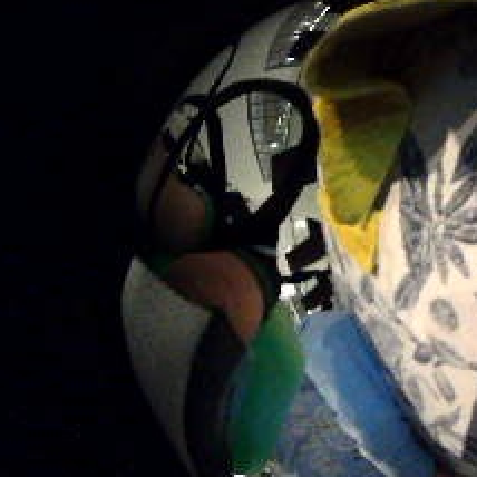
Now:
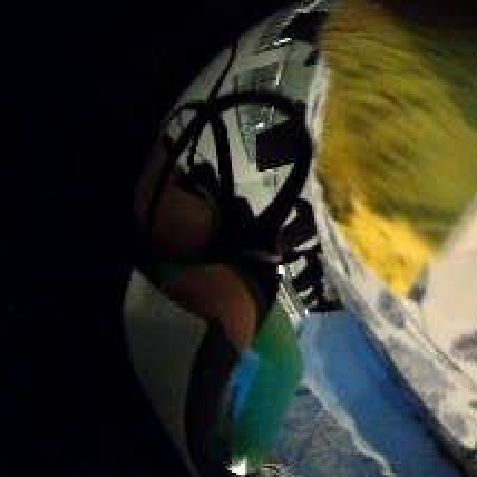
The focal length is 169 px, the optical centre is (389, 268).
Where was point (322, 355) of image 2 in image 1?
[320, 343]
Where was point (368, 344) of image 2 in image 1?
[360, 337]
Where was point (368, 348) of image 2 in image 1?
[359, 341]
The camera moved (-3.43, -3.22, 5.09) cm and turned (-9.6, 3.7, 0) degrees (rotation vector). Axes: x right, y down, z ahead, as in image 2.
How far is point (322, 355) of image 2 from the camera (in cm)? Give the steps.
In image 1: (320, 343)
Lens distortion: too large to triangulate
Depth ~ 17.4 cm
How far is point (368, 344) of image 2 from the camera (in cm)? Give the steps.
In image 1: (360, 337)
Lens distortion: small
Corrected for the turn = (360, 337) rotated by (9.6, -3.7, 0) degrees = (350, 306)
Parallax in y = 306 - 344 = -38 px
Pixels from centre = 306 - 268 = 38 px
Depth = (focal length * move down - pixels from centre * move ahead) / parallax = (169 * (-3.22) - 38 * 5.09) / (-38) = (-544.18 - 193.42) / (-38) = -737.6 / (-38) = 19.4 cm
